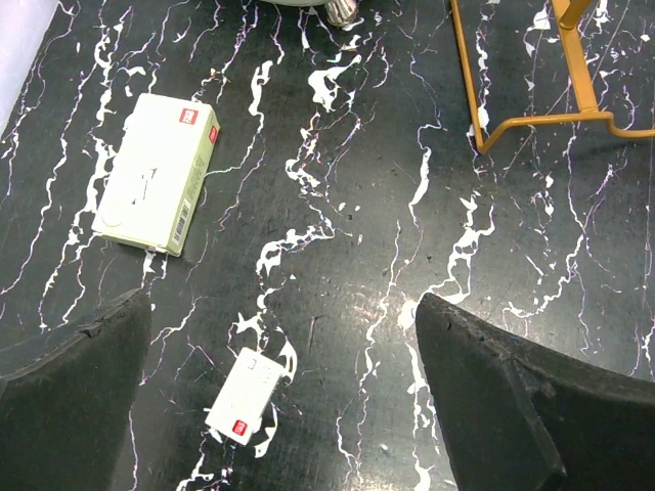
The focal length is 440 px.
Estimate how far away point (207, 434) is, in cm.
29.8
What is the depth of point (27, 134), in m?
0.368
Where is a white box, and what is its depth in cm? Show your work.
Location: (144, 214)
Edge pixels: (135, 244), (180, 99)
Size in the image = √((180 - 135)² + (244 - 99)²) = 152 px
Physical size ≈ 11.2 cm
Depth = focal length · physical size / size in the image = 440 · 11.2 / 152 = 32.4 cm
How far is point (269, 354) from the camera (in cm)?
30.8
